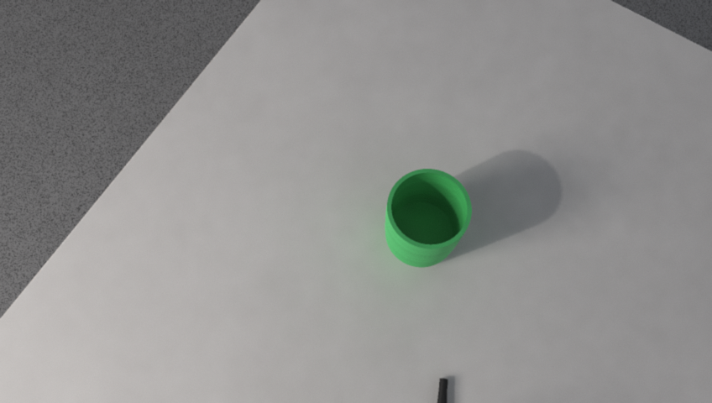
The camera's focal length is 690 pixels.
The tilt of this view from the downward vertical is 20 deg.
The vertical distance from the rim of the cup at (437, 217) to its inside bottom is 2.4 inches.
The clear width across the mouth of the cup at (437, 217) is 2.3 inches.
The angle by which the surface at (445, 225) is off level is 1 deg.
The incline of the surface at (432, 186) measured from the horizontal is 88 deg.
